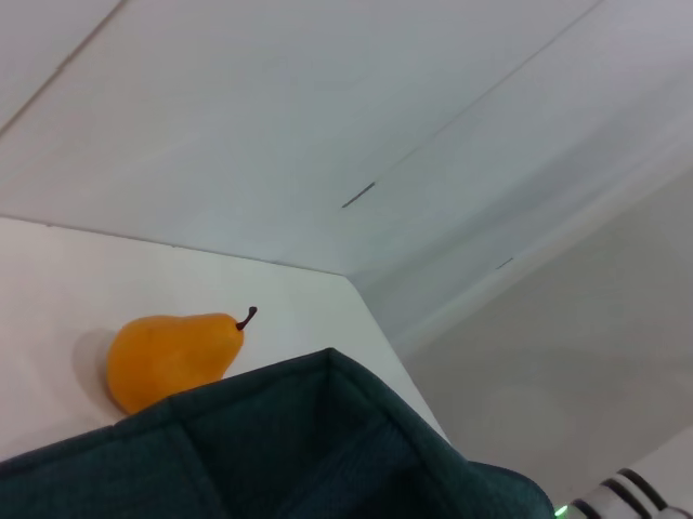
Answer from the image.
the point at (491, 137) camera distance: 72.1 cm
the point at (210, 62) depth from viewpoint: 39.9 cm
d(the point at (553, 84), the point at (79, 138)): 48.2 cm
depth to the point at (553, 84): 68.3 cm
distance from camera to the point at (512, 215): 104.9 cm
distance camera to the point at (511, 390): 156.8 cm
